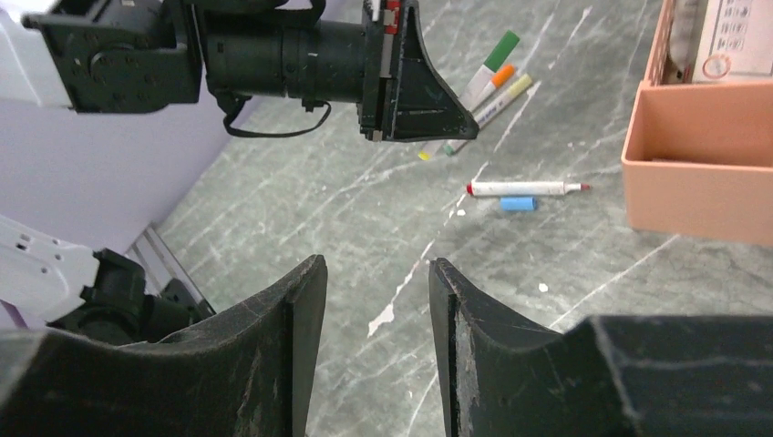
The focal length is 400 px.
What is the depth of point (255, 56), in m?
0.261
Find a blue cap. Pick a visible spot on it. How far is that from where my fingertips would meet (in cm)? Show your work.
Where the fingertips would meet: pixel (378, 266), depth: about 14.9 cm
Blue cap: pixel (519, 205), depth: about 36.2 cm
Ahead = object depth - fingertip depth = 36.2 - 14.9 = 21.3 cm
Right of the fingertips: about 12.1 cm
Down from the fingertips: about -2.9 cm
Straight-line distance = sqrt(ahead^2 + right^2 + down^2) = sqrt(21.3^2 + 12.1^2 + (-2.9)^2) = 24.7 cm
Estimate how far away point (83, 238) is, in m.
0.652
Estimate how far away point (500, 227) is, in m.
0.369
